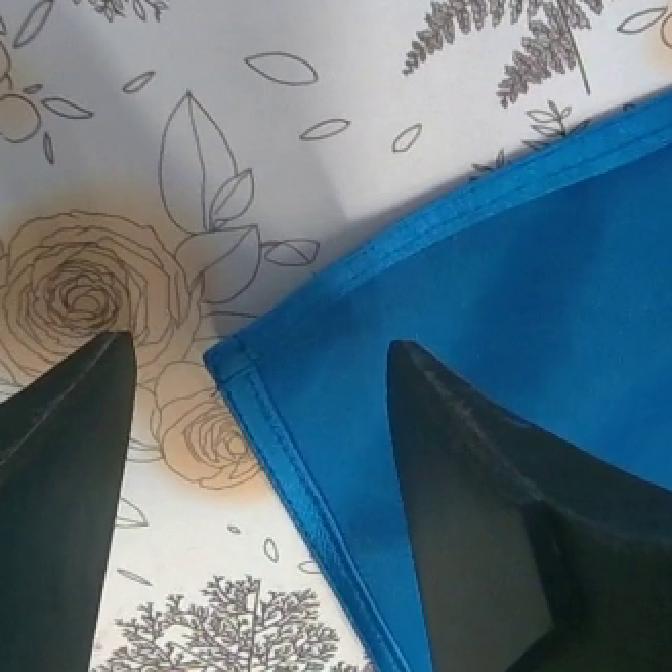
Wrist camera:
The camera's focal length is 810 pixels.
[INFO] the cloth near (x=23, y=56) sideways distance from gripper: 0.038 metres left
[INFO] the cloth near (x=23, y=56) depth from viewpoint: 0.131 metres
